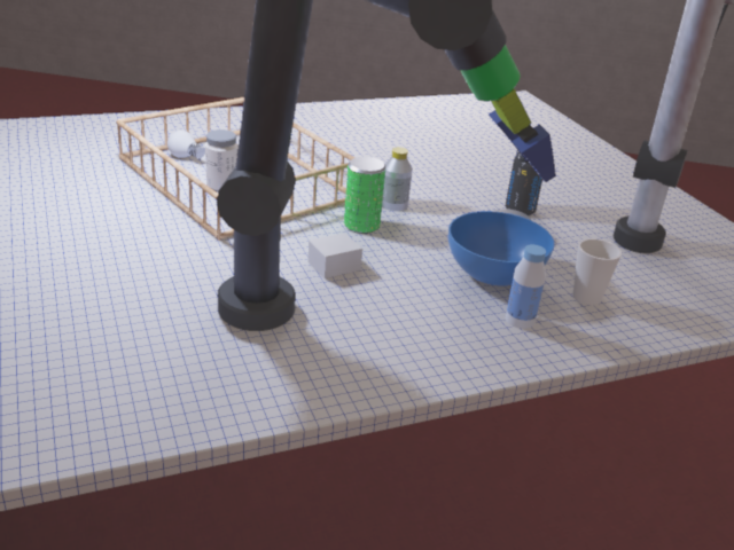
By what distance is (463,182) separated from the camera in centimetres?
162.9

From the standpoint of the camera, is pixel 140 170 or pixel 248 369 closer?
pixel 248 369

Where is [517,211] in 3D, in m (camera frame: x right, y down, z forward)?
(0.276, -0.116, 1.455)

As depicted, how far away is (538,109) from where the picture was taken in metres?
2.057

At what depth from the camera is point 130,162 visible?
155.4cm

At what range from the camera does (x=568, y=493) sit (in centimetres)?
199.4

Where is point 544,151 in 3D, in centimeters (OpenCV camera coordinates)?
(20.7, -14.4, 93.1)

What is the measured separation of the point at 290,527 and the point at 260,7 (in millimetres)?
1274

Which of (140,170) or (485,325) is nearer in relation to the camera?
(485,325)

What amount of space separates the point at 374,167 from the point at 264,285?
0.345 m

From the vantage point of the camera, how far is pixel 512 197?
1.505 metres

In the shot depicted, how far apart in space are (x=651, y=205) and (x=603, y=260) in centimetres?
25.1

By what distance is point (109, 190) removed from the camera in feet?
4.831

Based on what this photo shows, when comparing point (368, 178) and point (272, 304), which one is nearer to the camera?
point (272, 304)

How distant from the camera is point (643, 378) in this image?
2.423 metres

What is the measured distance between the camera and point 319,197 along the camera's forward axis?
4.978 feet

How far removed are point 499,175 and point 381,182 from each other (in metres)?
0.401

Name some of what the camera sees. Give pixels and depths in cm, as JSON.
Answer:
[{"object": "can", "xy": [364, 195], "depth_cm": 136.5}, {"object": "cup", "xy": [594, 269], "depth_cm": 122.5}, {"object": "block", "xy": [335, 256], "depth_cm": 125.6}, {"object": "bottle", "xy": [526, 288], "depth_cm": 115.7}]
